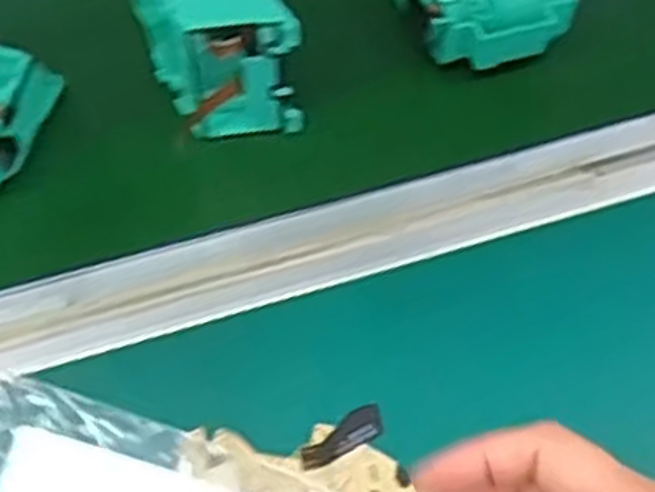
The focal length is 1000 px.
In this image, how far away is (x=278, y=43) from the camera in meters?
0.406

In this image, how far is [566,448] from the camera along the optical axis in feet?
0.955

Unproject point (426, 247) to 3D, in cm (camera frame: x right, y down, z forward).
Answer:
(4.4, 0.1, 43.7)

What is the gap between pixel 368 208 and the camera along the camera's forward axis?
43.4 centimetres

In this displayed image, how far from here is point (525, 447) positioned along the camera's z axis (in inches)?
11.67

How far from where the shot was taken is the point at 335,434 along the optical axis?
385 mm

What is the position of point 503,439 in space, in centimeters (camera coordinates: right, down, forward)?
(5.4, 5.9, 30.0)

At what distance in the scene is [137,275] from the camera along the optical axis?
1.394ft

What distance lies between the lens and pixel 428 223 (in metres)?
0.435

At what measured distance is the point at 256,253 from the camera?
43.2cm

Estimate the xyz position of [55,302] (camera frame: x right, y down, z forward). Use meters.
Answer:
(-0.108, 0.024, 0.416)

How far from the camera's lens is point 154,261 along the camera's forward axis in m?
0.428
